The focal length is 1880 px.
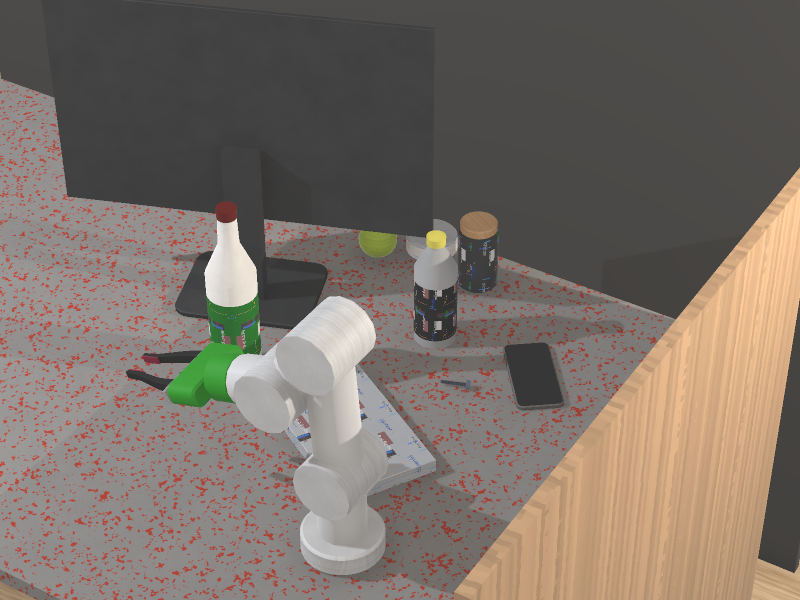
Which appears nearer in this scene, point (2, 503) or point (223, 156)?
point (2, 503)

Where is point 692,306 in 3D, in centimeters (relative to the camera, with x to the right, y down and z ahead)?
(37.5, 0.8, 241.0)

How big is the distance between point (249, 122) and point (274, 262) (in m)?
0.323

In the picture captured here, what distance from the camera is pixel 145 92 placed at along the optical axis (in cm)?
282.6

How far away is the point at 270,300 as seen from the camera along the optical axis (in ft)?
9.811

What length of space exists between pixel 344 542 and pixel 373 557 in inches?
1.77

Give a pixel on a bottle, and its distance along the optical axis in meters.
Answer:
(435, 294), 2.844 meters

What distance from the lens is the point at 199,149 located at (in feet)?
9.418

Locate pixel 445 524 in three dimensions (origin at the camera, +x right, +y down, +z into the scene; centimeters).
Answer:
(6.3, 31.1, 260.4)

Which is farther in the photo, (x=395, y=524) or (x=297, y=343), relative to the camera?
(x=395, y=524)

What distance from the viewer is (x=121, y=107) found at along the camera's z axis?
285.2 cm

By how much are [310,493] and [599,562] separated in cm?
38.8

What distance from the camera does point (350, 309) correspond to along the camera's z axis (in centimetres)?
235.8

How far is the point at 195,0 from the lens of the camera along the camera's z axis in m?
3.523

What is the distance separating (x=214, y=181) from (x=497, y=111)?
603mm

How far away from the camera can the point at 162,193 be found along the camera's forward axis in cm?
293.6

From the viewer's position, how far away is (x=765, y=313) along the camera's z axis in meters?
2.683

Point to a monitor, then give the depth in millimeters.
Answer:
(247, 125), 2826 millimeters

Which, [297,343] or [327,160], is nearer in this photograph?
[297,343]
